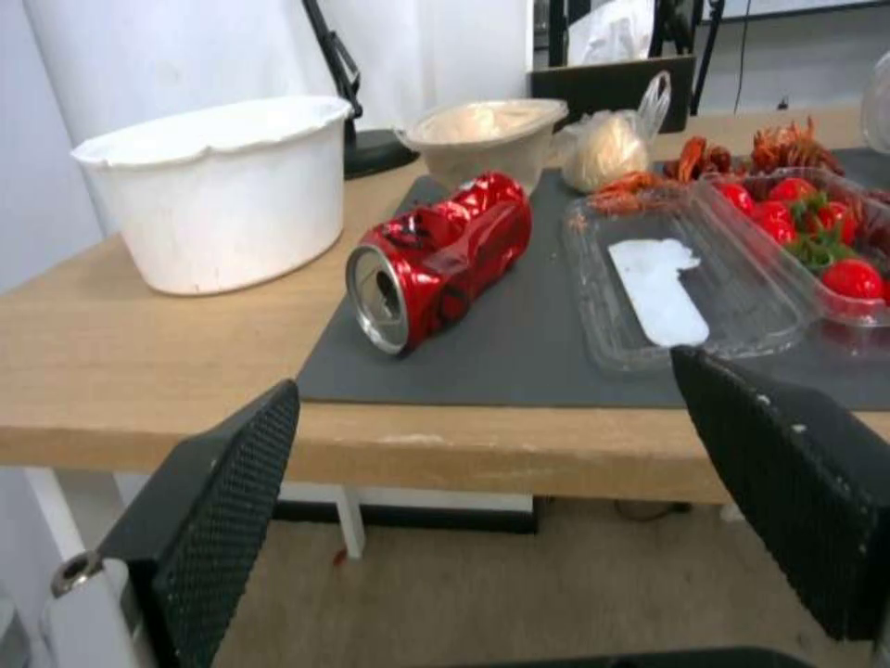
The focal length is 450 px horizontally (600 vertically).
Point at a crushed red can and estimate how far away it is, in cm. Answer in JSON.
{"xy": [422, 265], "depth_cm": 26.7}
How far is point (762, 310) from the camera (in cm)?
25.7
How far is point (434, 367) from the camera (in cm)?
27.4
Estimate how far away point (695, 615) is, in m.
0.943
